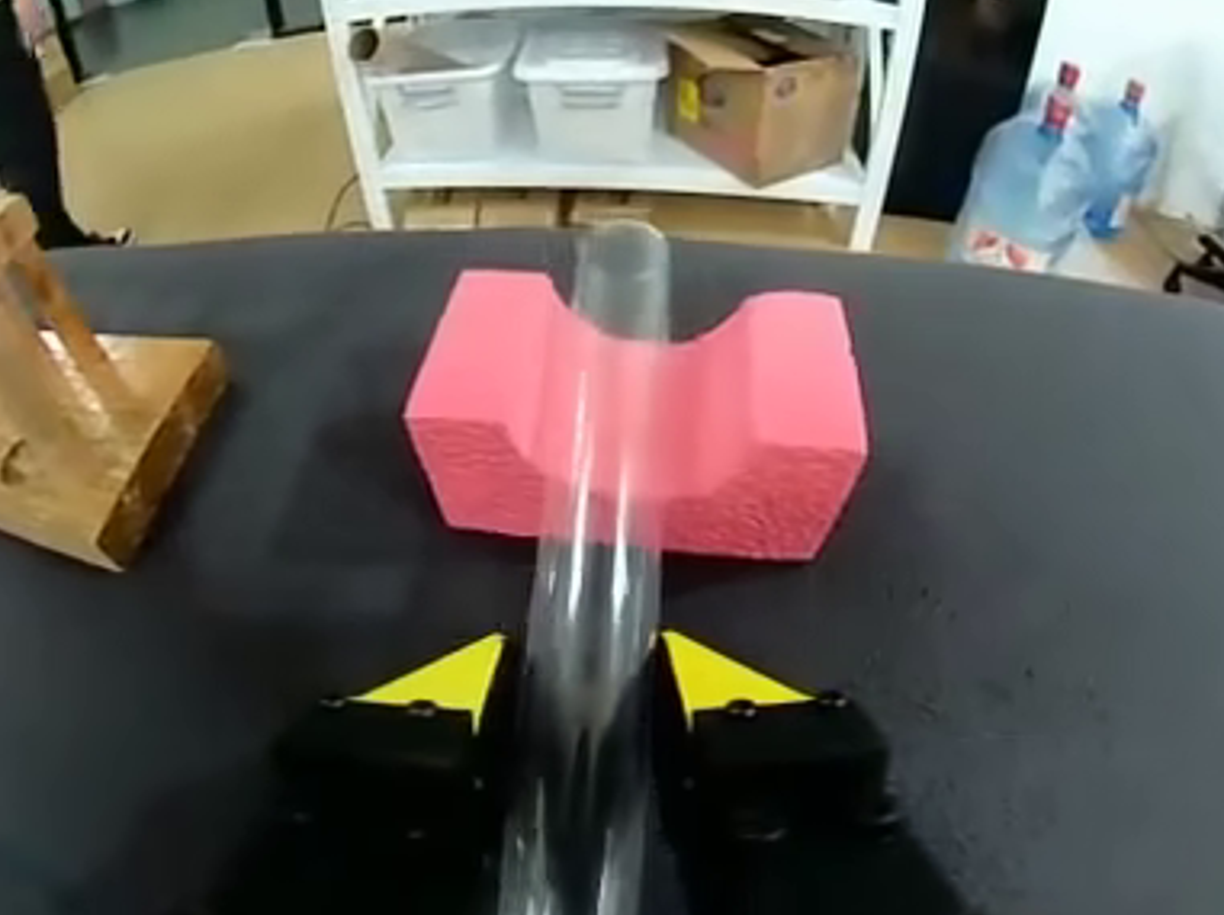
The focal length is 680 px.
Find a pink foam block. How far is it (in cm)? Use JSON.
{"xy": [756, 418], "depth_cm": 11.5}
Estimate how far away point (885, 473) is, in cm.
15.4
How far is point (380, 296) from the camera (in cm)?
20.0
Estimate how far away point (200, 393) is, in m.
0.161
